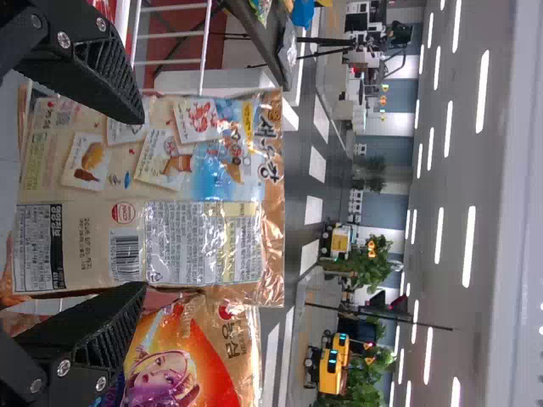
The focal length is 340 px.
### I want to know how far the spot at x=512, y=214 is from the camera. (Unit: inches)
approximately 9 inches

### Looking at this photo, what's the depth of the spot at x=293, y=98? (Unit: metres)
approximately 2.08 metres

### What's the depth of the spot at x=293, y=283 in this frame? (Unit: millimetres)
approximately 5060 millimetres

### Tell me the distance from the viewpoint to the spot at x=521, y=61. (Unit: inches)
approximately 9 inches

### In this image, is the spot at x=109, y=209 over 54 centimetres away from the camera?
no

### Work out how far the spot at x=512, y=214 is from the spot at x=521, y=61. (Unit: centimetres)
approximately 11 centimetres

